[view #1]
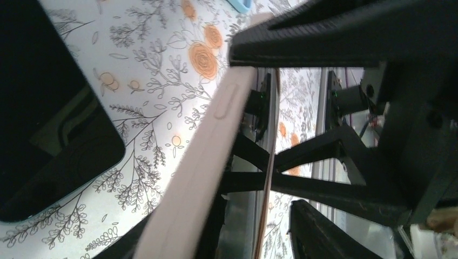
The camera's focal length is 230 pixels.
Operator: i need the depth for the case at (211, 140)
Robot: 60 mm
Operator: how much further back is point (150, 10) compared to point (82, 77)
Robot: 61 mm
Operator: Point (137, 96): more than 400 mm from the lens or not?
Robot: no
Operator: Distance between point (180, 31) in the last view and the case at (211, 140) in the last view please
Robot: 198 mm
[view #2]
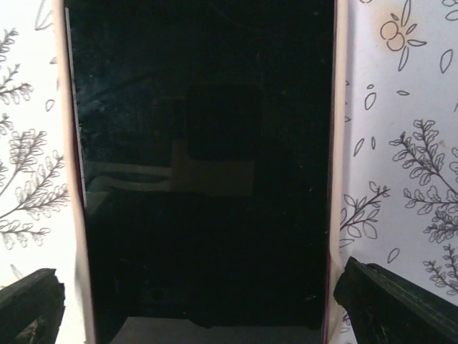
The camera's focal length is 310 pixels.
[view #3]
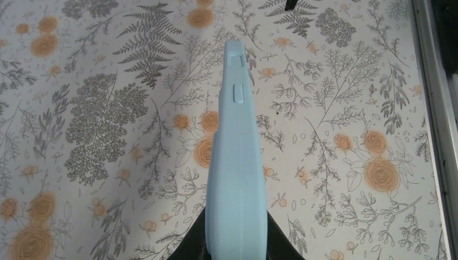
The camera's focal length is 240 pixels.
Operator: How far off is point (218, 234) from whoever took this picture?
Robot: 62 mm
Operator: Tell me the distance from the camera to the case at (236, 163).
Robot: 70 mm
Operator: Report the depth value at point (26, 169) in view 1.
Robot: 115 mm
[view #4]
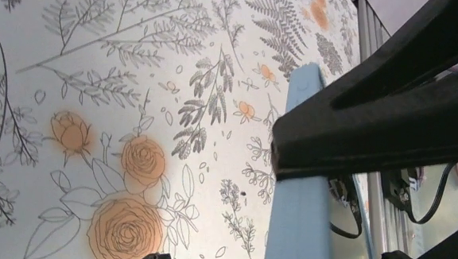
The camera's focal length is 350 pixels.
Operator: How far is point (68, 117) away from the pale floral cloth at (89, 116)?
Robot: 10 mm
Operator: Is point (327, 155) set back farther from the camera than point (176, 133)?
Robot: no
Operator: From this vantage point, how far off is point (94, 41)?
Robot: 201 mm
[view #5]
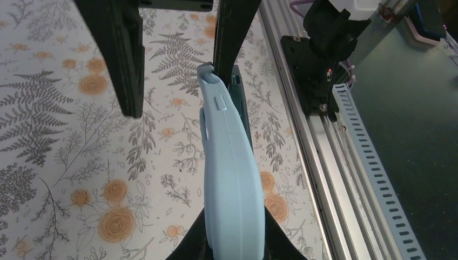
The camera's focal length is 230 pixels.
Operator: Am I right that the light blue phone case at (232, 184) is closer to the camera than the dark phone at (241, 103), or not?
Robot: yes
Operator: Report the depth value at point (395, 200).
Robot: 370 mm
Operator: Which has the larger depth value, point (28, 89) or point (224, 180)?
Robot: point (28, 89)
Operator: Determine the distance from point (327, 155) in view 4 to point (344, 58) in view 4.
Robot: 435 mm
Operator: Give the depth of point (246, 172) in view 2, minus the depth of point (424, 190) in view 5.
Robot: -294 mm
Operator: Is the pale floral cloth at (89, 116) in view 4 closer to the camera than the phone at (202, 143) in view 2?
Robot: no
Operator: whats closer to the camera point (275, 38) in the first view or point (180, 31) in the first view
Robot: point (275, 38) in the first view
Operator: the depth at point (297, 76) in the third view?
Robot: 328 mm
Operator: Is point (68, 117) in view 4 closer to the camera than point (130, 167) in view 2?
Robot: no
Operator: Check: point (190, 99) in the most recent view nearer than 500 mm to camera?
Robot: yes
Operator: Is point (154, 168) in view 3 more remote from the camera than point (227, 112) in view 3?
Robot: yes
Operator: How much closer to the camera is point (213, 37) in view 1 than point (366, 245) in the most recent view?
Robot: 62 mm
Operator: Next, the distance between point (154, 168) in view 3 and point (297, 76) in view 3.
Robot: 222 mm
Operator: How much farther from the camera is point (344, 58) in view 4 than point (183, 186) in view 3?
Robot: 189 mm
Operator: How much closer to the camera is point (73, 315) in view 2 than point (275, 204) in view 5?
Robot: 227 mm
